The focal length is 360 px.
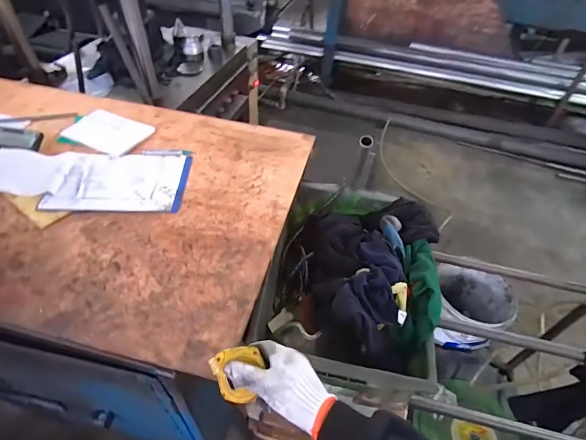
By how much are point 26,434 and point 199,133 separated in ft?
4.196

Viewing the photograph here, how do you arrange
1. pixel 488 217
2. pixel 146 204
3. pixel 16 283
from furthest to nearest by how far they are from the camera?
pixel 488 217
pixel 146 204
pixel 16 283

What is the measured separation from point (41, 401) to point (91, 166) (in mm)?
669

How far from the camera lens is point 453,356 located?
4.656 ft

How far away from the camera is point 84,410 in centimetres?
103.1

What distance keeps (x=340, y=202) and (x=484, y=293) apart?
1001 mm

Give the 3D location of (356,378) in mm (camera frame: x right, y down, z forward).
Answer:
(116, 289, 664)

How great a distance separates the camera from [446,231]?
2334 millimetres

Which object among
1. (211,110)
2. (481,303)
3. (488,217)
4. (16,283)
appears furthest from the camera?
(488,217)

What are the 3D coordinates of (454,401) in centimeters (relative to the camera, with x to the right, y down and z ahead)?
(57.4, 64.4, 129.5)

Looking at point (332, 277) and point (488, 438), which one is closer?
point (332, 277)

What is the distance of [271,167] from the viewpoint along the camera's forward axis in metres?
1.014

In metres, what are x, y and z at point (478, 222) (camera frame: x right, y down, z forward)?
(1.167, 0.014, 2.291)

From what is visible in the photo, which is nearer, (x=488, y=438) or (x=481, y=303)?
(x=488, y=438)

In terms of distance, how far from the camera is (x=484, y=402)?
1315 mm

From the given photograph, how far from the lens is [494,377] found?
1453 millimetres

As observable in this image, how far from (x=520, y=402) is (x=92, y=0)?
261.5 centimetres

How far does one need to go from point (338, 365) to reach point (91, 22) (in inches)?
89.93

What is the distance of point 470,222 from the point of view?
7.465ft

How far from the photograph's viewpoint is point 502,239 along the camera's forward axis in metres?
2.191

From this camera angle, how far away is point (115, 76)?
1.786 m

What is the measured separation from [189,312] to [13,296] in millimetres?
344

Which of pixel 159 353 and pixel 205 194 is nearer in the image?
pixel 159 353
